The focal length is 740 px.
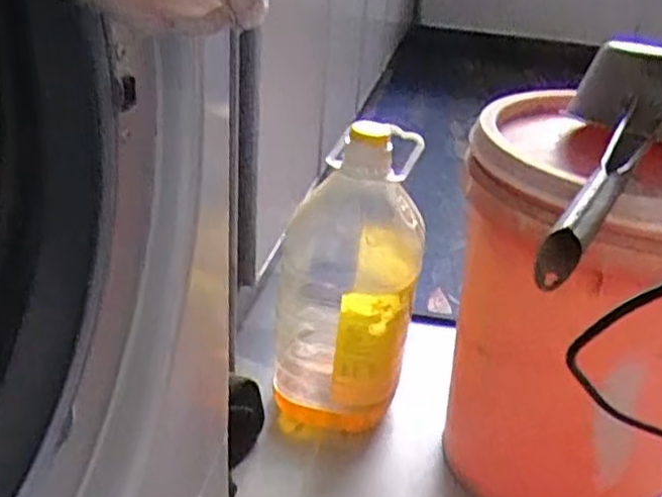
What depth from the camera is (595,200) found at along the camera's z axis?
505 mm

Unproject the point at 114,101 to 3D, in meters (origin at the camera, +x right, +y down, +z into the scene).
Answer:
(-0.102, -0.069, 0.354)

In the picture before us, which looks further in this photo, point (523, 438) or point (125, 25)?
point (523, 438)

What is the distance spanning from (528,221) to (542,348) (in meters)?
0.15

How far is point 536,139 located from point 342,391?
0.33 meters

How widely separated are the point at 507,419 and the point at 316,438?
0.739 feet

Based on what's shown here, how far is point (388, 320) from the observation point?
75.9 centimetres

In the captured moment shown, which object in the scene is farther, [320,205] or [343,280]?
[343,280]

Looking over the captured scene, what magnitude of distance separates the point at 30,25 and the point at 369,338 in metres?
0.51

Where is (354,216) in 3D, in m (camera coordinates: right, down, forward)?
(0.026, -0.035, 0.816)

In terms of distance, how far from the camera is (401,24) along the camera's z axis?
257.6cm

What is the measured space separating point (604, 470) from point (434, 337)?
35.0cm

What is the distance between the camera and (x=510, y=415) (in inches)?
28.55

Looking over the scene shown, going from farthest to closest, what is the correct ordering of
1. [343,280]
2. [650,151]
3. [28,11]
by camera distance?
[343,280]
[650,151]
[28,11]

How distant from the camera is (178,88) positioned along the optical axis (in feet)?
1.35

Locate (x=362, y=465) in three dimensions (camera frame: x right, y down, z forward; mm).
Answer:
(35, 239, 809)

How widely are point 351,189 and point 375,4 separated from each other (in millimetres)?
1615

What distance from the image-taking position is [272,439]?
0.83 m

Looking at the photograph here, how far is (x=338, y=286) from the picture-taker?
916 millimetres

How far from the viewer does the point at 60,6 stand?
11.39 inches

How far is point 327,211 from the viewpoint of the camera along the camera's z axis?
78.3 cm

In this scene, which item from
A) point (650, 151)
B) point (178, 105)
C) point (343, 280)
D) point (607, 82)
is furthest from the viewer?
point (343, 280)

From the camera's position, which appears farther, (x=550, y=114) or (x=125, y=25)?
(x=550, y=114)
